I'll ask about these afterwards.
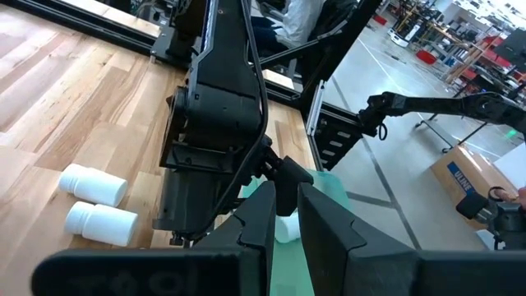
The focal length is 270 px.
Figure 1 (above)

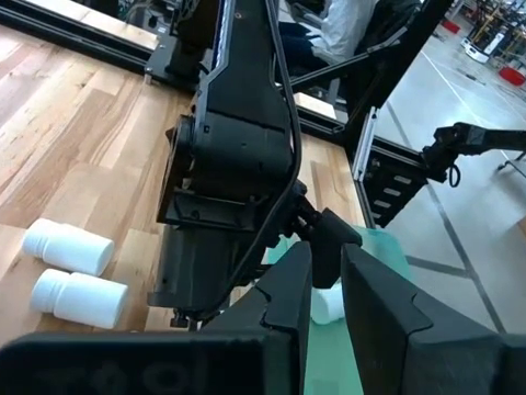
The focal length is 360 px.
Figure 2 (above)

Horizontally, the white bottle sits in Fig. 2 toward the left.
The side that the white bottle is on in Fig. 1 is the left.
